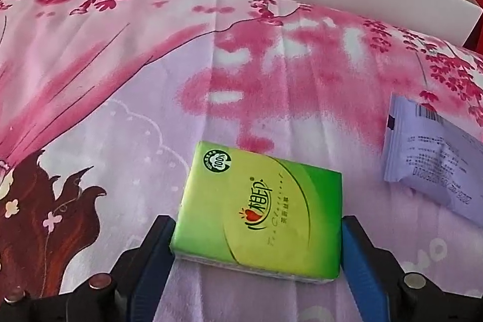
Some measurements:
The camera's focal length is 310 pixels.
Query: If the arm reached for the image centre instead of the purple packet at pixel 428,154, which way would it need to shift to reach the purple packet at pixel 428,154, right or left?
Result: Right
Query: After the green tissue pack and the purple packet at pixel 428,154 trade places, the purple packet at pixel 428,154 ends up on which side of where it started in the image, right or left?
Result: Left
